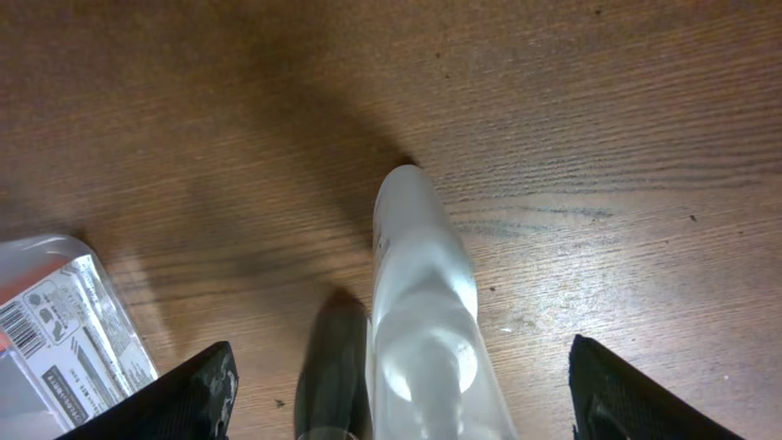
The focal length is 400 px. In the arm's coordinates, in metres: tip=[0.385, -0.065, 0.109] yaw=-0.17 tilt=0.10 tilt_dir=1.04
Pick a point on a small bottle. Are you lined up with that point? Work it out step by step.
Small bottle: at (413, 353)
Going straight down, the gripper lands at: (386, 354)
Gap right in the image ≈ 0.007 m
Gap up in the image ≈ 0.001 m
Image right, in the arm's axes = (cos(yaw), sin(yaw)) = (cos(-0.17), sin(-0.17)) = (0.986, -0.169)
Image up, in the arm's axes = (-sin(yaw), cos(yaw)) = (0.169, 0.986)
Move = gap right × image right + gap up × image up = 0.007 × (0.986, -0.169) + 0.001 × (0.169, 0.986) = (0.007, 0.000) m
Target = tip + move = (0.385, -0.065) + (0.007, 0.000) = (0.392, -0.065) m
Distance to move = √(0.007² + 0.000²) = 0.007 m
Lined up (within 0.02 m)? 0.007 < 0.02, so yes
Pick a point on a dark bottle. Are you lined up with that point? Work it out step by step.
Dark bottle: at (332, 417)
Going straight down, the gripper lands at: (386, 354)
Gap right in the image ≈ -0.020 m
Gap up in the image ≈ -0.062 m
Image right, in the arm's axes = (cos(yaw), sin(yaw)) = (cos(-0.17), sin(-0.17)) = (0.986, -0.169)
Image up, in the arm's axes = (-sin(yaw), cos(yaw)) = (0.169, 0.986)
Move = gap right × image right + gap up × image up = -0.020 × (0.986, -0.169) + (-0.062) × (0.169, 0.986) = (-0.030, -0.058) m
Target = tip + move = (0.385, -0.065) + (-0.030, -0.058) = (0.355, -0.123) m
Distance to move = √((-0.030)² + (-0.058)²) = 0.065 m
Lined up (within 0.02 m)? 0.065 ≥ 0.02, so no
